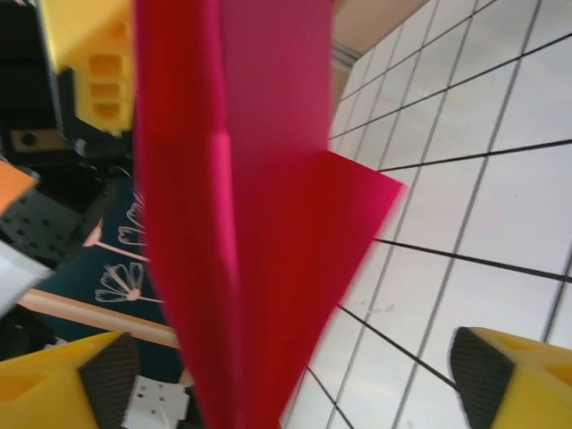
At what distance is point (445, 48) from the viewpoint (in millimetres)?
464

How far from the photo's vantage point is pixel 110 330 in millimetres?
722

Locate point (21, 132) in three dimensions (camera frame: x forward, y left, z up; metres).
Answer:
(0.158, 0.119, 0.039)

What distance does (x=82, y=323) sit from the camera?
697 millimetres

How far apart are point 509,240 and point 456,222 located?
0.06 m

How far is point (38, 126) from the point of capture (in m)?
0.16

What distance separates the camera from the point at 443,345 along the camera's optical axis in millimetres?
296

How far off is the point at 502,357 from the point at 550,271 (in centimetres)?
21.3

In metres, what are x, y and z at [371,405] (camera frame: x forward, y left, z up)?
(0.352, -0.086, -0.188)

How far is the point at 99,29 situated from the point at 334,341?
1.426ft

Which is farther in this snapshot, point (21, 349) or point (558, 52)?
point (21, 349)

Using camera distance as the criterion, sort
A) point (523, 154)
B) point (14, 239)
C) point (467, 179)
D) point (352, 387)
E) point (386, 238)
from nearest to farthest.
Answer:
point (14, 239) → point (523, 154) → point (467, 179) → point (352, 387) → point (386, 238)

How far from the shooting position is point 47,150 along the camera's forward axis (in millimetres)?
163

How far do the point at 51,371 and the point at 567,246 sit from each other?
11.17 inches

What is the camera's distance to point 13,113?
0.16 metres

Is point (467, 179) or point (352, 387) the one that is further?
point (352, 387)

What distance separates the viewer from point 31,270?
0.28 meters
